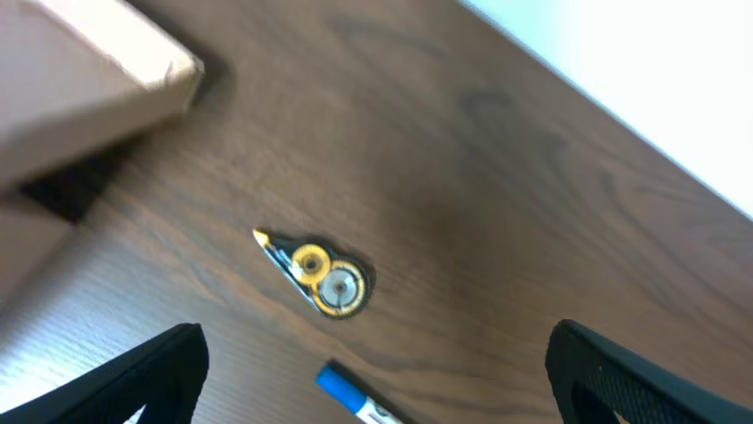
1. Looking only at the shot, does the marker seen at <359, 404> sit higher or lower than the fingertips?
lower
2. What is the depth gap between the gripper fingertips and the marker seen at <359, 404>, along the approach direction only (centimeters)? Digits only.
11.9
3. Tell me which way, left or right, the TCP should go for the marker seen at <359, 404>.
left
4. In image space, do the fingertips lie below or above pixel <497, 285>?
below
